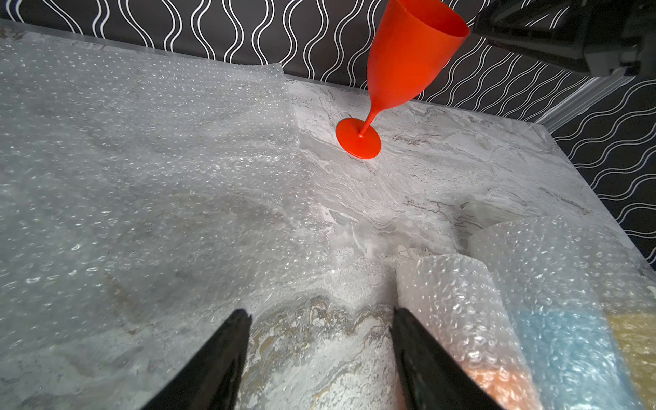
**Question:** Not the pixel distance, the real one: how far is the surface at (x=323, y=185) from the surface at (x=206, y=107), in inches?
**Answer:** Approx. 6.9 inches

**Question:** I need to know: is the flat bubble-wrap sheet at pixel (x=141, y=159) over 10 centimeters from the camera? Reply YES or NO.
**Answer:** YES

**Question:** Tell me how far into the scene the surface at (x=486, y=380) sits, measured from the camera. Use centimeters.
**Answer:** Approx. 15.4 centimeters

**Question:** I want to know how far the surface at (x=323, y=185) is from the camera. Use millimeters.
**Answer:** Approx. 288 millimeters

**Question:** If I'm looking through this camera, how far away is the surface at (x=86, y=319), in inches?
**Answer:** Approx. 6.6 inches

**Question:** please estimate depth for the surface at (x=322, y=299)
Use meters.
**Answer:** Approx. 0.225 meters

